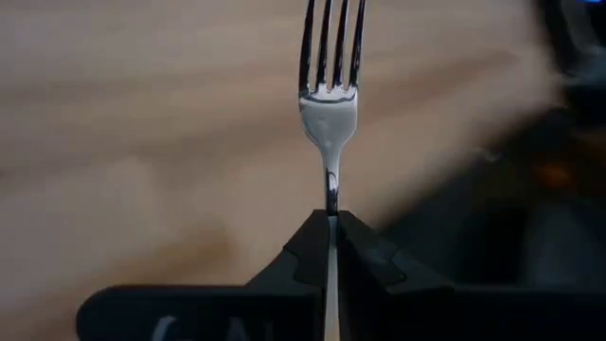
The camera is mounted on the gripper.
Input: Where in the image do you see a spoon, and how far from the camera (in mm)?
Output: Not found
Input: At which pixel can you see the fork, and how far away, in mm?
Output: (331, 104), 110mm
